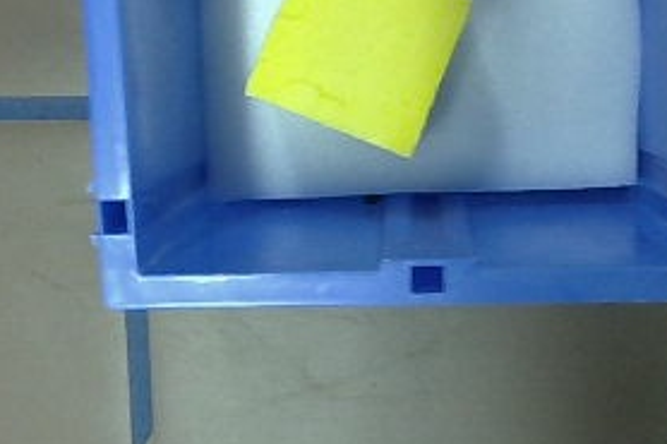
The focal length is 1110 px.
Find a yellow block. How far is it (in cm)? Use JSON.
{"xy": [361, 37], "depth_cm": 37.2}
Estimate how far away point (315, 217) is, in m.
0.430
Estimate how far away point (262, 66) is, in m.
0.373
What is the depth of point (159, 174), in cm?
36.8
